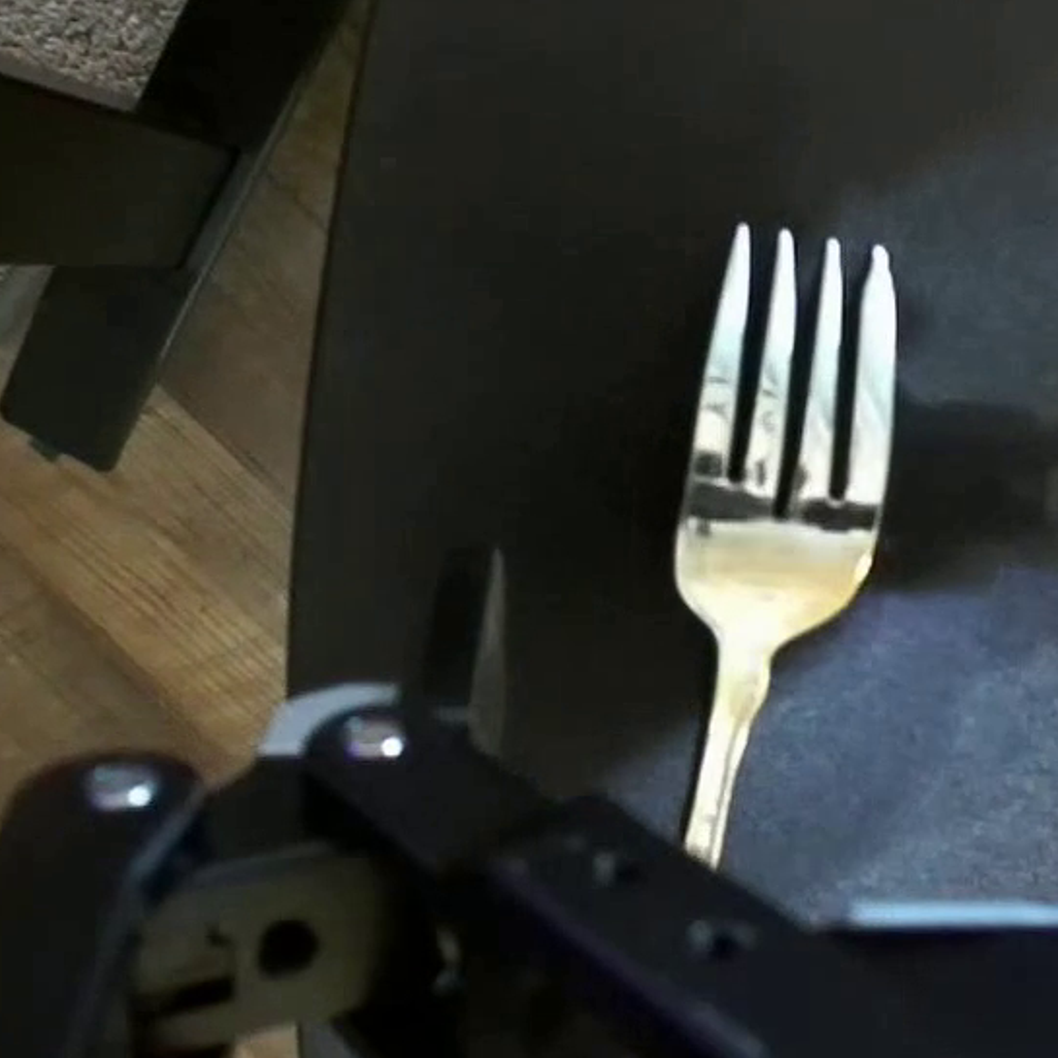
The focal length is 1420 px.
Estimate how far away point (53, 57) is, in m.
0.898
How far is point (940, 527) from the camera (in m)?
0.204
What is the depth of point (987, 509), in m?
0.204
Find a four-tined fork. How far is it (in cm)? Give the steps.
Position in the image: (777, 556)
Endpoints: (676, 535), (870, 567)
Apparent size = √((870 − 676)² + (567 − 535)²) = 197 px
True size ≈ 2.6 cm
Depth = focal length × true size ÷ apparent size = 1420 × 2.6 ÷ 197 = 18.7 cm
